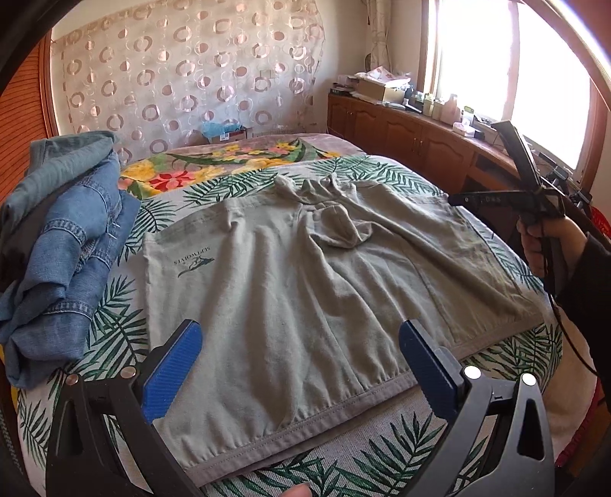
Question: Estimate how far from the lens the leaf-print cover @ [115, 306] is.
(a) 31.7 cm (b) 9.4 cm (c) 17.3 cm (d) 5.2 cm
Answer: (c) 17.3 cm

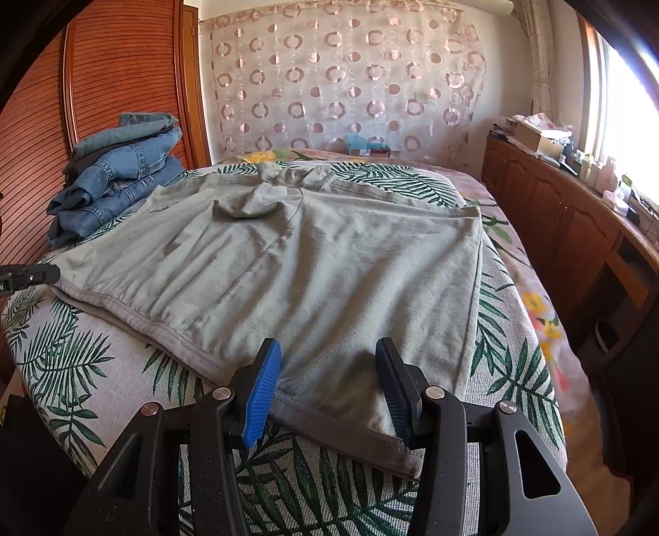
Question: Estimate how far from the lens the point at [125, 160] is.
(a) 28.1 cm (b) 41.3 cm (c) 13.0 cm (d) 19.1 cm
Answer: (a) 28.1 cm

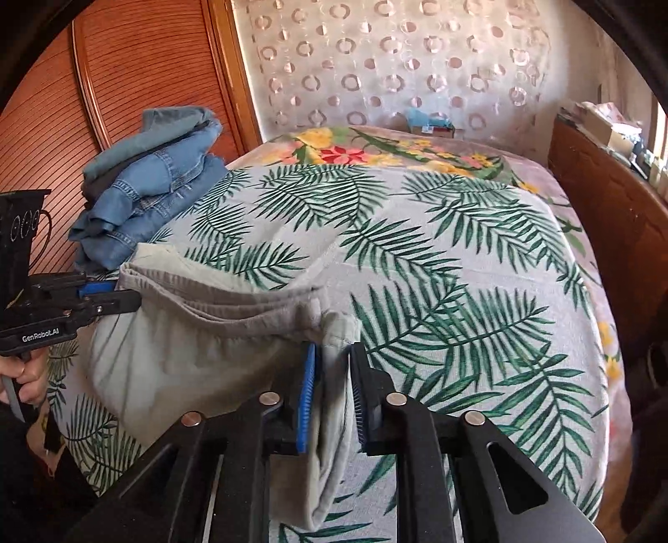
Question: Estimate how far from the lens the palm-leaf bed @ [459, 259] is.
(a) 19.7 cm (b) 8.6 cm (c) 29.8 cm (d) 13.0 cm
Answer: (a) 19.7 cm

